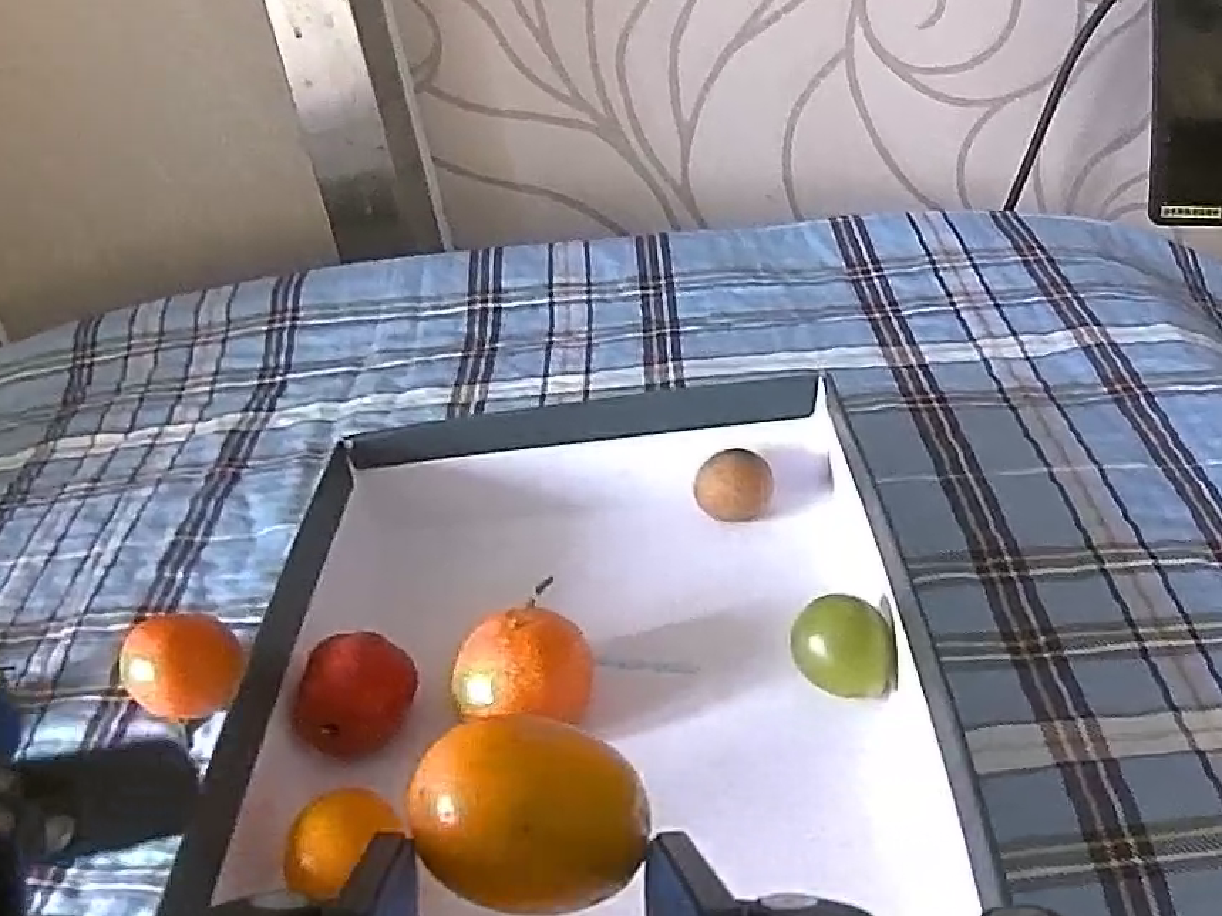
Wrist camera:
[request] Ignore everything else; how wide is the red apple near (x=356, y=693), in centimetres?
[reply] 3.2 centimetres
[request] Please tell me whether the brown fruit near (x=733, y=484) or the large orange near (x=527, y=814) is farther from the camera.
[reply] The brown fruit
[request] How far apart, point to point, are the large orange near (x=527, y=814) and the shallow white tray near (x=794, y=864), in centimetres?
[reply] 12.4 centimetres
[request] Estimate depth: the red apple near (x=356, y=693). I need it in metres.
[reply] 0.285 metres
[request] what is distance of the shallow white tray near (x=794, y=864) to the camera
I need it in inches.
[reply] 9.5 inches
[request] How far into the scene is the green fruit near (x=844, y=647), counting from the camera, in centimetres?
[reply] 26.9 centimetres
